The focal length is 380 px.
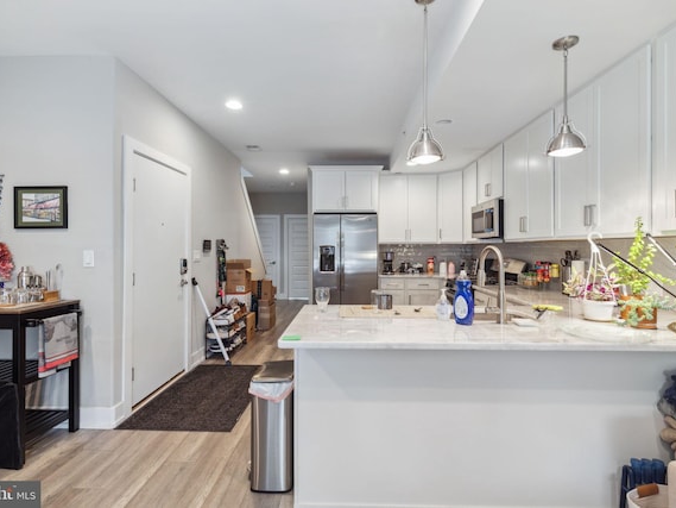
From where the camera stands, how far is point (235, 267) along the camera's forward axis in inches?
197

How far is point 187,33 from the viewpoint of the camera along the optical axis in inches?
94.7

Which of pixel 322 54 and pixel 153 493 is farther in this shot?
pixel 322 54

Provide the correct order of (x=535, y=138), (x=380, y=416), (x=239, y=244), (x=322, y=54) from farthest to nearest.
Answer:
(x=239, y=244), (x=535, y=138), (x=322, y=54), (x=380, y=416)

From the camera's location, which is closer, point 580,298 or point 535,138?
point 580,298

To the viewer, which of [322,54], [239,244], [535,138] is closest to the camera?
[322,54]

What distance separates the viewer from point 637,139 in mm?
2009

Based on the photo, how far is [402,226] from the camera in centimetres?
536

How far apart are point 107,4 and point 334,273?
3697 millimetres

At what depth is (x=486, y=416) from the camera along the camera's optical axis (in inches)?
68.2

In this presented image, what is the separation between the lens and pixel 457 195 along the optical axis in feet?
17.1

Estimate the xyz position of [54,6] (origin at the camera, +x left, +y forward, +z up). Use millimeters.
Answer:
(1617, 2171, 1408)

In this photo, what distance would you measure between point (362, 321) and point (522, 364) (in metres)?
0.77

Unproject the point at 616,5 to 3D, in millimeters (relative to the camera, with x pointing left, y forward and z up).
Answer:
(-1219, 1667, 1089)

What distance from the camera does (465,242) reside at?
16.9 ft

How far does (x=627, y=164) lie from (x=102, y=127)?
131 inches

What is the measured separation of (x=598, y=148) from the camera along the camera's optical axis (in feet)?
7.67

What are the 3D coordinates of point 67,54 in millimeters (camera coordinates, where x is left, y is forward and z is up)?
(1889, 2657, 1392)

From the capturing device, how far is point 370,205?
5253mm

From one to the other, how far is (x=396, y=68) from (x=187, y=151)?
2.24 m

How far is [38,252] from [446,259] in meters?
4.73

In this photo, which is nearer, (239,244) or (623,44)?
(623,44)

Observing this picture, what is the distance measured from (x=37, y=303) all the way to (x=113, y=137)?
1205mm
